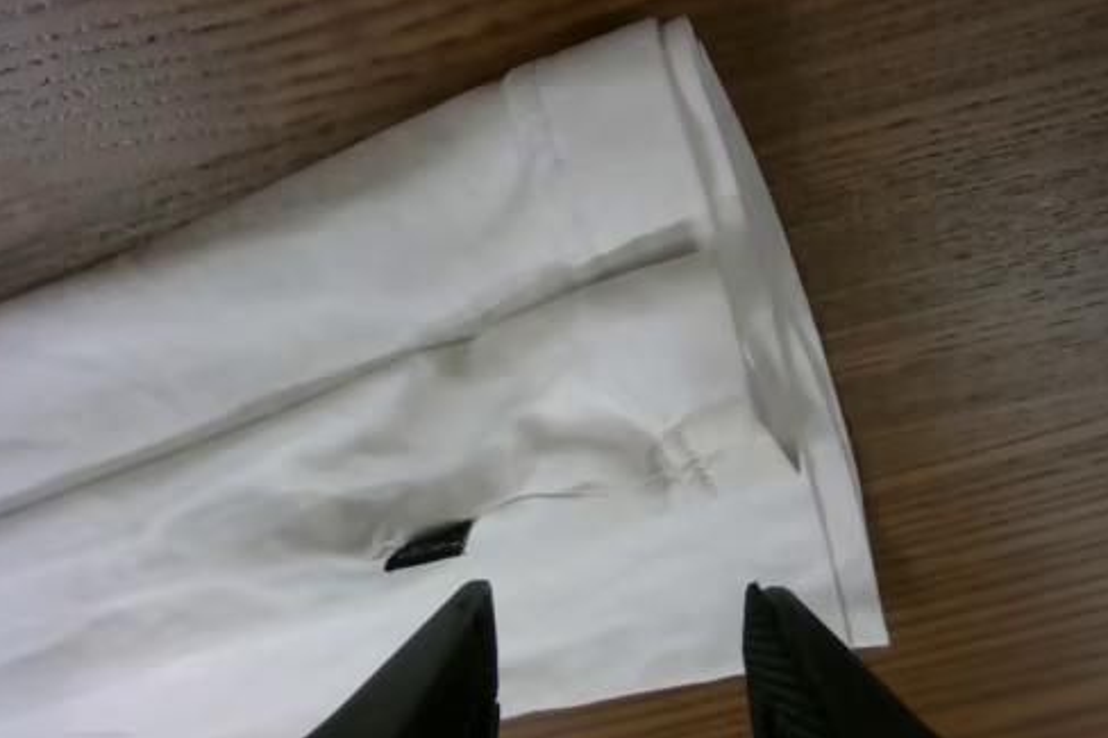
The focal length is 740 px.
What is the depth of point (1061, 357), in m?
0.164
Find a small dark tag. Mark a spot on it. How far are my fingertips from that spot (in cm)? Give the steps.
Where the fingertips would meet: pixel (636, 617), depth: about 9.5 cm
Small dark tag: pixel (441, 543), depth: about 17.2 cm
Ahead = object depth - fingertip depth = 17.2 - 9.5 = 7.7 cm
Right of the fingertips: about -4.6 cm
Down from the fingertips: about 1.1 cm
Distance = sqrt(ahead^2 + right^2 + down^2) = sqrt(7.7^2 + (-4.6)^2 + 1.1^2) = 9.0 cm
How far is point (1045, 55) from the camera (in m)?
0.131
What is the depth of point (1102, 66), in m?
0.132
